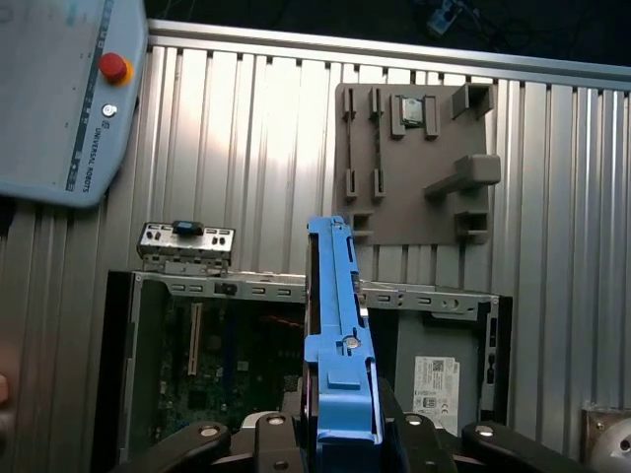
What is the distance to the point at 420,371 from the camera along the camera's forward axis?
0.36 m

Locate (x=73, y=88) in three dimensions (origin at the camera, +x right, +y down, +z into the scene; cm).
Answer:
(-29.6, -18.8, 47.2)

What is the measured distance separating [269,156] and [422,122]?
8.29 inches

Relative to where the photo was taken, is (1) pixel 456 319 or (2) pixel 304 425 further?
(1) pixel 456 319

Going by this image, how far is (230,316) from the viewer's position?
48.3 cm

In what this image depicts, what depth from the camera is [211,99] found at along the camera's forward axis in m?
0.52

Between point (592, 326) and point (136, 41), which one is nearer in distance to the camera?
point (136, 41)

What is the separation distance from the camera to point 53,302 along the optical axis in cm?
48.8

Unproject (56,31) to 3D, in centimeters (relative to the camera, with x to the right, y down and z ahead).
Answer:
(-31.7, -25.9, 47.3)

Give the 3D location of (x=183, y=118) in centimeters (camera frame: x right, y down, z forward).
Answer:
(-17.4, -16.2, 51.2)

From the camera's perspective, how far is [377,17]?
54.41 inches

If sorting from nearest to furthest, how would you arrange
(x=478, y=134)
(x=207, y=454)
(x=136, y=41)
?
(x=207, y=454)
(x=136, y=41)
(x=478, y=134)

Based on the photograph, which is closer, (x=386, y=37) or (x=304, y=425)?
(x=304, y=425)

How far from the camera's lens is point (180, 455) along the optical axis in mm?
92

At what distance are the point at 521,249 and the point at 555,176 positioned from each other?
11.7 cm

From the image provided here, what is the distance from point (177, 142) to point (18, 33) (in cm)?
22.2

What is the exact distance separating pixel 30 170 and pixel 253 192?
268 mm

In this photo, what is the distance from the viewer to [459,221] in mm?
515

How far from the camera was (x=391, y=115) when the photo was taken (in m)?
0.51

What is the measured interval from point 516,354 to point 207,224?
1.482 feet

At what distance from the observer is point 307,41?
52.9 centimetres

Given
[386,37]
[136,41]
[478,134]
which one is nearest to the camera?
[136,41]
